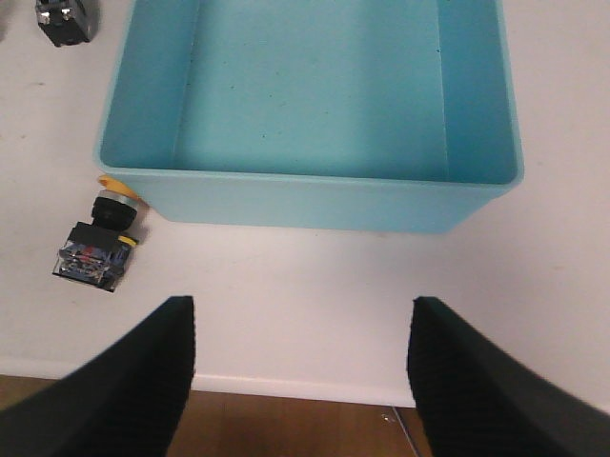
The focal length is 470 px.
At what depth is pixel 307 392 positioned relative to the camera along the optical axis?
326 millimetres

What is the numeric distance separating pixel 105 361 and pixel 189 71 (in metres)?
0.362

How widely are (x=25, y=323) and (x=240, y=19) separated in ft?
0.994

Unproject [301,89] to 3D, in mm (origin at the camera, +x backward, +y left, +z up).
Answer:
(-400, 0, 109)

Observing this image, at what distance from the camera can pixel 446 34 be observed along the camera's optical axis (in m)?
0.405

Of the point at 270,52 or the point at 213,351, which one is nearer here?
the point at 213,351

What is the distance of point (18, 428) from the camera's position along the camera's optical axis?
0.061m

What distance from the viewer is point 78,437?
0.059 metres

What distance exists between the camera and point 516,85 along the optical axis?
0.407m

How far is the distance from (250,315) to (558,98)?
315 millimetres

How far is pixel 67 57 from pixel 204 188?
0.741ft

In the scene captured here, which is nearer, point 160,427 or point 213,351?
point 160,427

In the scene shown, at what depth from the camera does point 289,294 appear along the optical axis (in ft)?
1.125

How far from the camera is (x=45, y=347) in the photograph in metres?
0.328

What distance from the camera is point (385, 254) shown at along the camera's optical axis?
1.159 ft

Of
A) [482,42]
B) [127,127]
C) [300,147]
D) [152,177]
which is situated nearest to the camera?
[152,177]

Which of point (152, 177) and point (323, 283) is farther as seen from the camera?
point (323, 283)

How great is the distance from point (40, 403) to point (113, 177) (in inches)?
8.55

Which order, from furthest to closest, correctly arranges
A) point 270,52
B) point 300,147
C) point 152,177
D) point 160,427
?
point 270,52 > point 300,147 > point 152,177 > point 160,427

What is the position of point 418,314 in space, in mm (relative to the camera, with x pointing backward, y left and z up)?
(-110, -27, -23)

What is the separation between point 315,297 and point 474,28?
0.227 m

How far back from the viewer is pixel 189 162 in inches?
14.80

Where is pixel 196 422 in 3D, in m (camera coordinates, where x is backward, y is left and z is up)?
(-0.989, 0.220, -0.429)
